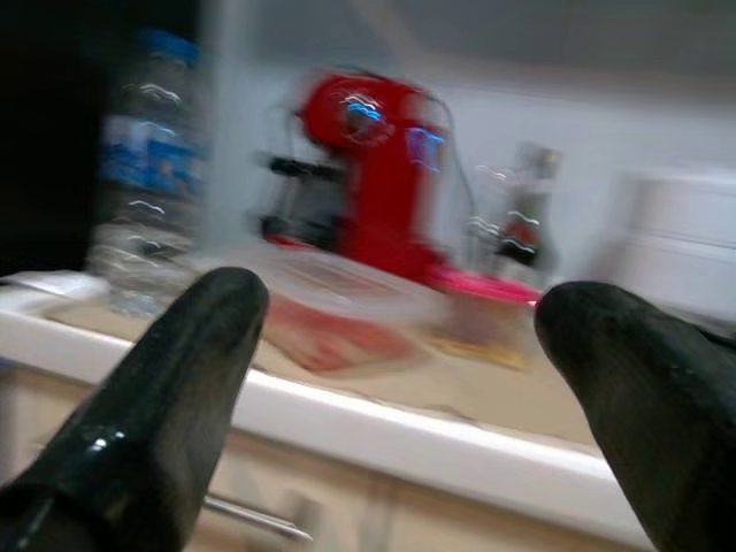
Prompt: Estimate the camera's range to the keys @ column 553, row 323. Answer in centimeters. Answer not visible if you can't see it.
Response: not visible

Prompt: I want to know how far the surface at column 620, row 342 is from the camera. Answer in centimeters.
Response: That's 7.6 cm.

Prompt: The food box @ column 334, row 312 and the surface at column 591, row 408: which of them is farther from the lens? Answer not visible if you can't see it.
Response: The food box @ column 334, row 312 is more distant.

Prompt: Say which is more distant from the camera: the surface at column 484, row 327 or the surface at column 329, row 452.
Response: It's the surface at column 484, row 327.

